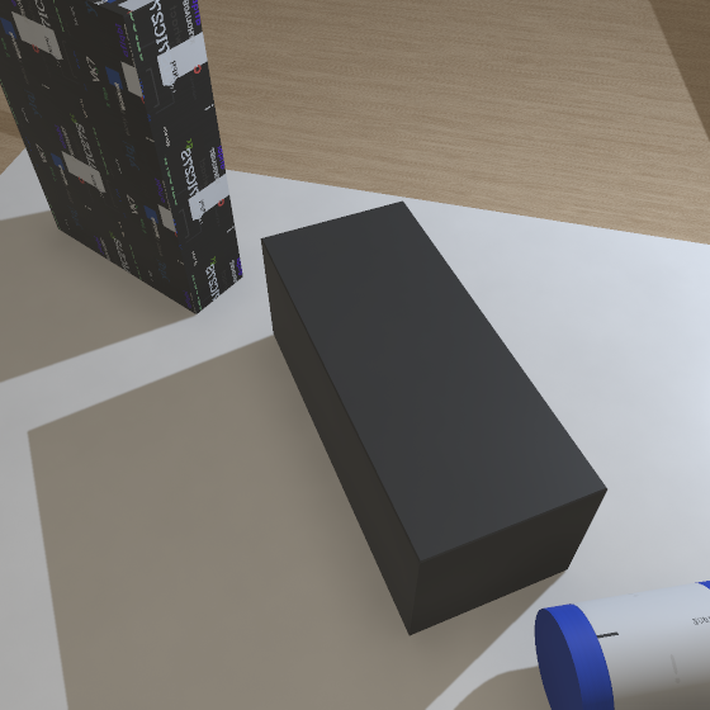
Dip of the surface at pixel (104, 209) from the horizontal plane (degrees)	90°
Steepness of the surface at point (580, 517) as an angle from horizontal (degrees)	90°
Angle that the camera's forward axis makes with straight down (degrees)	40°
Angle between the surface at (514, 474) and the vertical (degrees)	90°
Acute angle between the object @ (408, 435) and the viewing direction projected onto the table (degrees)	22°
